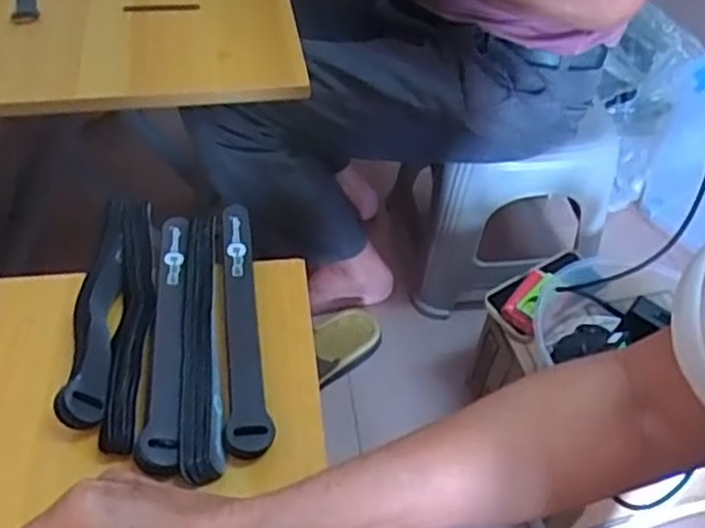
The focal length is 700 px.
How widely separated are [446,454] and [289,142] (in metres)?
0.588

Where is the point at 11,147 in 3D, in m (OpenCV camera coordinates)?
(-0.645, -0.221, 1.320)

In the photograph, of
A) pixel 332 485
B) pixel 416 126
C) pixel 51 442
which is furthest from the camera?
pixel 416 126

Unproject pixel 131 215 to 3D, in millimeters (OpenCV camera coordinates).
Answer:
(-163, -36, 514)

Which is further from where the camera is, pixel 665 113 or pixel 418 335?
pixel 665 113

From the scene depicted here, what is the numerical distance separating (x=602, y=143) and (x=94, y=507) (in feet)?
2.922

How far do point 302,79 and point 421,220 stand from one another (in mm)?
654

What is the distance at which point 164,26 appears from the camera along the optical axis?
746mm

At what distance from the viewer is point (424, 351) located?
41.86 inches

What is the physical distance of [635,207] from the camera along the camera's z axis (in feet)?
4.333

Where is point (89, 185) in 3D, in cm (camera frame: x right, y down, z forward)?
(-34.3, -10.3, 91.2)

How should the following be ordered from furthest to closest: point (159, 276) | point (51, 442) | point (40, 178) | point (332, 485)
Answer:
point (40, 178)
point (159, 276)
point (51, 442)
point (332, 485)

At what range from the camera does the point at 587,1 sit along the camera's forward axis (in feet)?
2.300

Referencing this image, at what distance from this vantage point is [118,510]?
31.1 centimetres

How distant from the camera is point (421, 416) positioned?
3.311 ft

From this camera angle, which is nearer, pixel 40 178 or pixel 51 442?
pixel 51 442

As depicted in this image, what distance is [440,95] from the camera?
0.789 meters

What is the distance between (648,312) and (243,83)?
52.9 cm

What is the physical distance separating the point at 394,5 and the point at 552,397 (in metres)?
0.616

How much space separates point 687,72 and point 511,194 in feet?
1.625

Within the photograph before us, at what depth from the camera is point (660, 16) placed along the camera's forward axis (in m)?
1.392

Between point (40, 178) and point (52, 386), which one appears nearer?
point (52, 386)

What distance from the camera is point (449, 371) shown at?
103.7 centimetres
